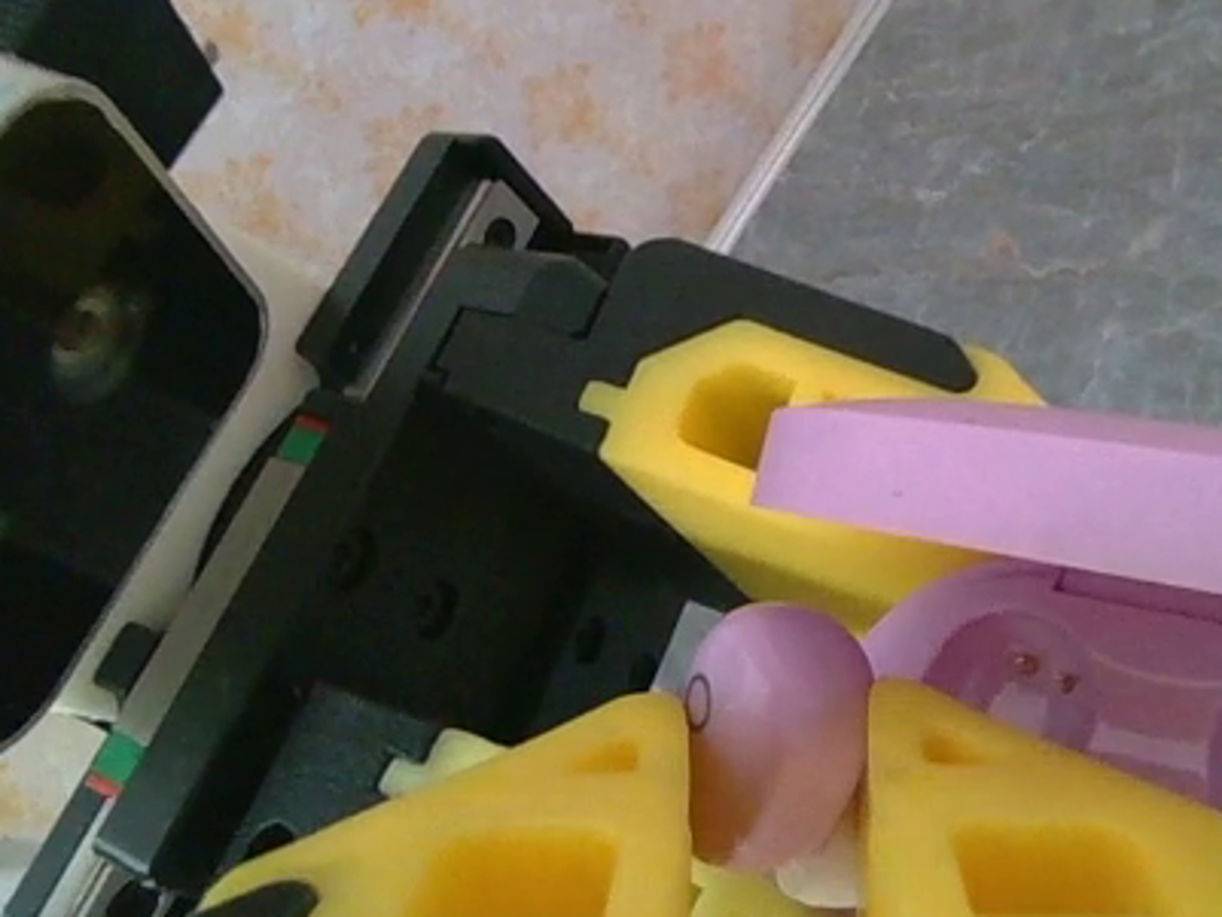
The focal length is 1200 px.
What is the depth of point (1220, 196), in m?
0.506
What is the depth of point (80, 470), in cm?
8.6
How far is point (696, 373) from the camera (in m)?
0.122
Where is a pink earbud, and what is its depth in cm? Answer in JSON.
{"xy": [781, 732], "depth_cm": 8.6}
